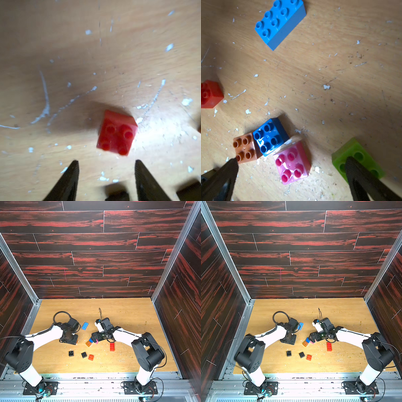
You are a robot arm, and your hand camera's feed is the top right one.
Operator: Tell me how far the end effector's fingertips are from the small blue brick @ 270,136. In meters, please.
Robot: approx. 0.046 m
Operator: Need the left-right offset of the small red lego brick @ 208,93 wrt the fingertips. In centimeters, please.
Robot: left: 12.3 cm
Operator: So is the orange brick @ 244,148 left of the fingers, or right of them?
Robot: left
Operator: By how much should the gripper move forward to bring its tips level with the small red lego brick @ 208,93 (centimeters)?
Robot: approx. 9.4 cm
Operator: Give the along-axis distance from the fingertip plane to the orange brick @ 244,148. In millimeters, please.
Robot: approx. 40 mm
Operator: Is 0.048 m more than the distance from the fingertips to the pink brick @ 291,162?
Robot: yes
